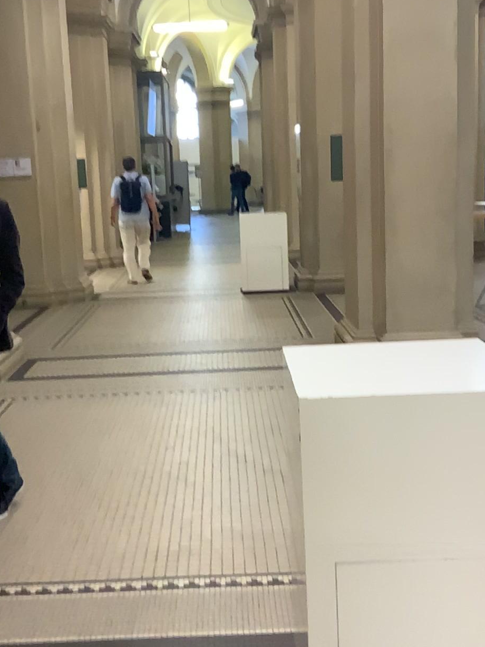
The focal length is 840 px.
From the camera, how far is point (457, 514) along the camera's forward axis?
6.90ft

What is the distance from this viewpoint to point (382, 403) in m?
2.05

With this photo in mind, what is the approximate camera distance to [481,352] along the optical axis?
2357 mm

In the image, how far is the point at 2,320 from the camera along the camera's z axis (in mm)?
3497

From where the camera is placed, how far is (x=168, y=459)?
4.51 metres

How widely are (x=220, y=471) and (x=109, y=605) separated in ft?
4.38

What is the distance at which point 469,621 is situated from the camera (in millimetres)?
2153

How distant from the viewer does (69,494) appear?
407 cm

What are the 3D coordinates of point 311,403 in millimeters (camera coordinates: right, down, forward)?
(167, 195, 2078)

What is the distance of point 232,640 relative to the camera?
283cm

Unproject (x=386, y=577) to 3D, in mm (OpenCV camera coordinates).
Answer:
(355, 627, 2131)

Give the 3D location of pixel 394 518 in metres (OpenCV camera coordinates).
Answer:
(0.37, 0.47, 2.10)

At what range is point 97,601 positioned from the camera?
309 centimetres
